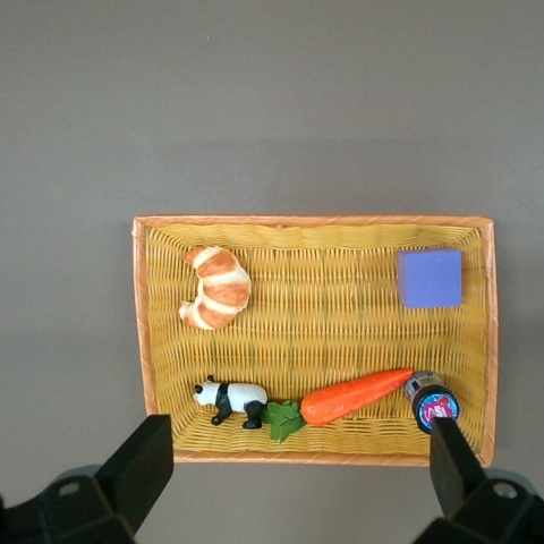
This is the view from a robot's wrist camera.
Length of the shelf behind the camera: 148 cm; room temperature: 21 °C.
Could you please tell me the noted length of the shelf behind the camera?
148 cm
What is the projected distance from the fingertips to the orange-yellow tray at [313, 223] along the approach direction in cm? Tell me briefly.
32.1 centimetres from the fingertips.
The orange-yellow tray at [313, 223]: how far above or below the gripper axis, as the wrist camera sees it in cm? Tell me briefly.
Approximately 9.2 centimetres up.
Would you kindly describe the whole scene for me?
A rectangular yellow basket with an orange-brown rim rests on a grey surface. Inside are a croissant at the upper left, a purple block at the upper right, and a panda figure, a carrot and a small round container along the lower side. Two black gripper fingers reach in from the bottom corners of the view.
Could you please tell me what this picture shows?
A woven basket holding a toy croissant, a toy panda, a toy carrot, a purple block and a small dark jar sits on a plain grey surface, seen from above.
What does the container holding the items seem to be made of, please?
Woven wicker
